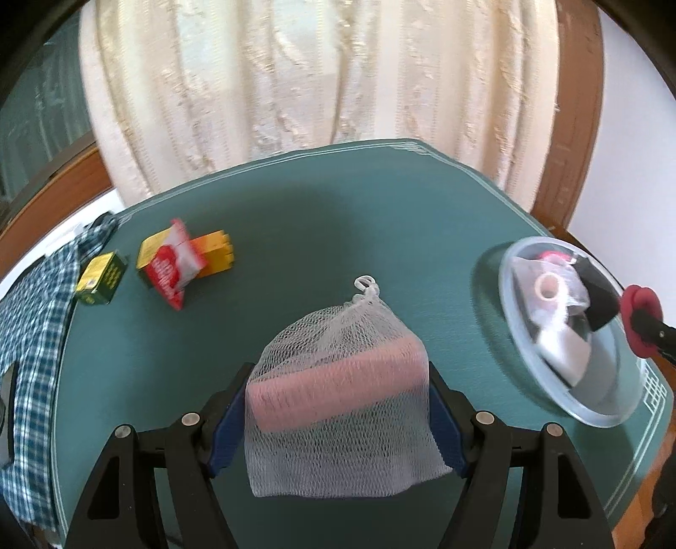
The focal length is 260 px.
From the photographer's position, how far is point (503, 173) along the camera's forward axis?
56.7 centimetres

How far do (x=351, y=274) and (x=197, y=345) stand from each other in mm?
159

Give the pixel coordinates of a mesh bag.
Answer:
[338,380]

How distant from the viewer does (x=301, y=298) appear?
234mm

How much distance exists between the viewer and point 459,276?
0.806 feet

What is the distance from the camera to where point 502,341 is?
7.68 inches

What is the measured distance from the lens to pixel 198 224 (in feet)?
1.095

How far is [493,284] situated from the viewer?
23.7cm

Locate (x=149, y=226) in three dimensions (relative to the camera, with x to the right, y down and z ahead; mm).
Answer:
(-324, -119, 348)

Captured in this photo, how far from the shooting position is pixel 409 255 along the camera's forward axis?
268mm

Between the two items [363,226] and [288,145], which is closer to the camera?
[363,226]

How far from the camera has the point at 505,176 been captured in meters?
0.573

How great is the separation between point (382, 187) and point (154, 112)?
454 mm

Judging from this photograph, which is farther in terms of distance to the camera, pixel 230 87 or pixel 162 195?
pixel 162 195

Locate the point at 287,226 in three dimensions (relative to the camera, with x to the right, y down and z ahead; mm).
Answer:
(-64, -87, 310)

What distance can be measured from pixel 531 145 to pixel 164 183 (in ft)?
3.053

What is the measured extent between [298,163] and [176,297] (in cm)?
35.5

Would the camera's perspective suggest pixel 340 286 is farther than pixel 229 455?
Yes
